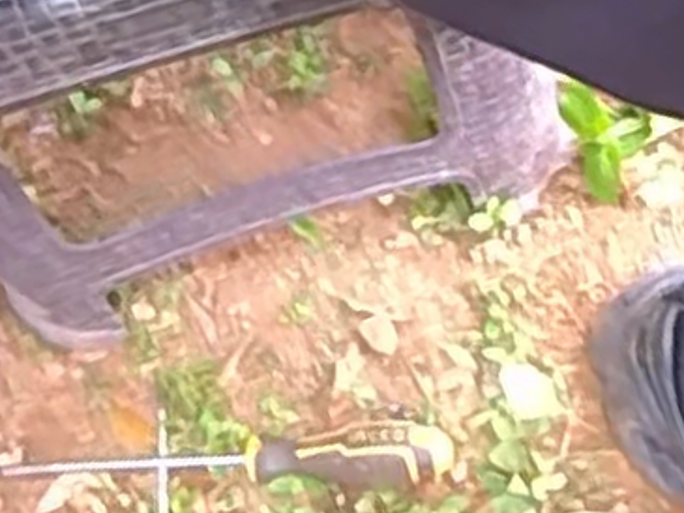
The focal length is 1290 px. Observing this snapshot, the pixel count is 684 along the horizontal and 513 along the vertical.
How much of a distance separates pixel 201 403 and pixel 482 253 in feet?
0.58

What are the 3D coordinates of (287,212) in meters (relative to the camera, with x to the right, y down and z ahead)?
(-0.028, -0.023, 0.682)

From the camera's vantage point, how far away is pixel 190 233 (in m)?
0.68

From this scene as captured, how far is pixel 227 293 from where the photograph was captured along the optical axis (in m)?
0.74

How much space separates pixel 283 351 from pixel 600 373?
0.577 ft

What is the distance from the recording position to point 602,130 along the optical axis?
0.72 m

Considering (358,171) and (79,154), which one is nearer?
(358,171)

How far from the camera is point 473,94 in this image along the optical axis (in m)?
0.61

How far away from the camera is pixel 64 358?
739mm

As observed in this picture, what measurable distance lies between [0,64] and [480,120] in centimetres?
23.4

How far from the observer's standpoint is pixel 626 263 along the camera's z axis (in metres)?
0.71

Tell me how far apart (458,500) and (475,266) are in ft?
0.43

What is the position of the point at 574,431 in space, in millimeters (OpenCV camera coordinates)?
(124, 94, 680)

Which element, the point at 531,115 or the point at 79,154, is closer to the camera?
the point at 531,115

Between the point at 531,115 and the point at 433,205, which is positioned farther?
the point at 433,205

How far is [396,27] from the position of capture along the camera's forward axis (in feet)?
2.53

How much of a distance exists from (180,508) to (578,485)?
213mm

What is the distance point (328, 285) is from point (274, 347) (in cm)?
4.6

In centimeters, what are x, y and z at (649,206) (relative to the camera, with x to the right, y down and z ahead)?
(17.3, -2.8, 71.6)

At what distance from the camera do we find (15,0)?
0.47 metres

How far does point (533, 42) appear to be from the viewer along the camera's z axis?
38.7 centimetres
